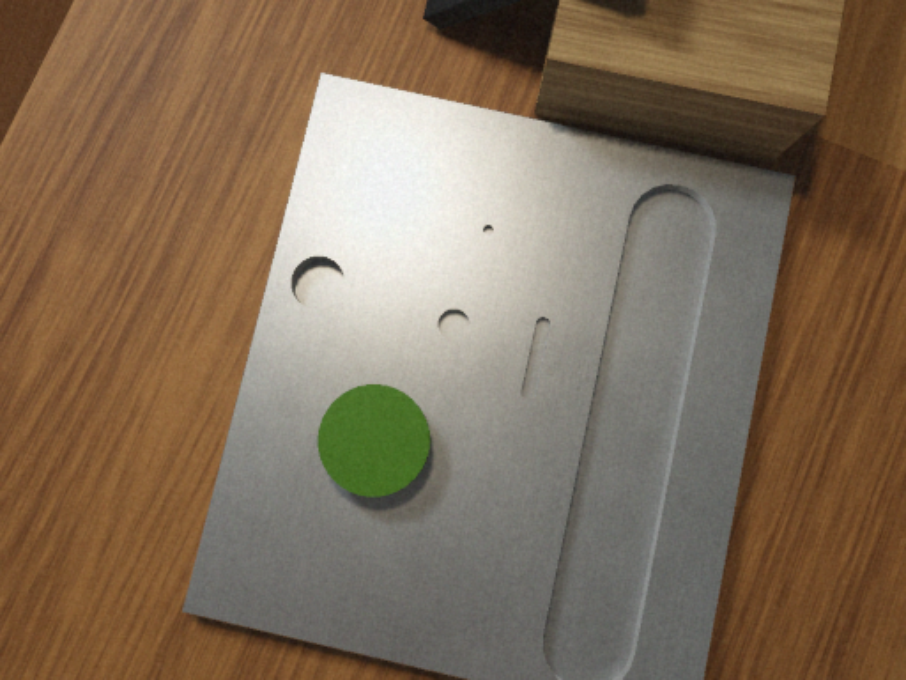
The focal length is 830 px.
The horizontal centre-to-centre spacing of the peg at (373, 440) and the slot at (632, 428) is 9.8 cm.
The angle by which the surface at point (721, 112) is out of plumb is 0 deg.
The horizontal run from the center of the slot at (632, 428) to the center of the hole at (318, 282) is 13.5 cm.
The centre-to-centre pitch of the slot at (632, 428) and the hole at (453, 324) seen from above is 8.0 cm.
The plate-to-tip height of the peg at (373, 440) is 1.3 cm.
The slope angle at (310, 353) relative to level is 0 deg.
